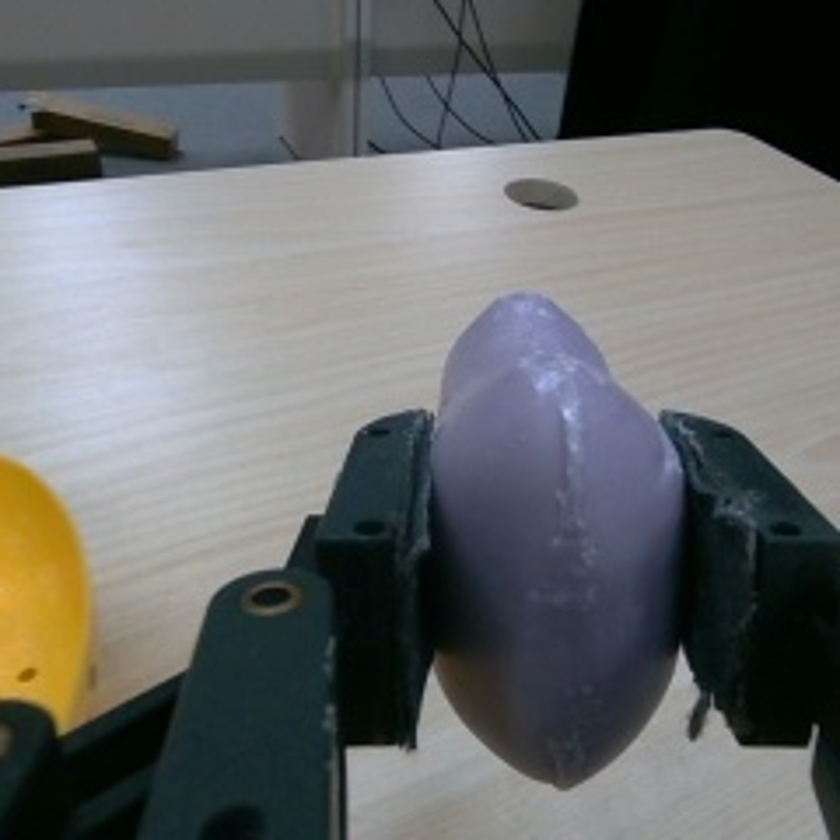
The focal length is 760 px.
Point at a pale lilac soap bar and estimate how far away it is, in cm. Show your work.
Pixel: (558, 481)
Edge pixels: (439, 540), (677, 540)
Apparent size = 677 - 439 = 238 px
Actual size: about 2.6 cm
Distance from the camera = focal length * actual size / apparent size = 760 * 2.6 / 238 = 8.3 cm
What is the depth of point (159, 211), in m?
0.432
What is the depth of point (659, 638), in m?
0.084
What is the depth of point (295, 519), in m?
0.269
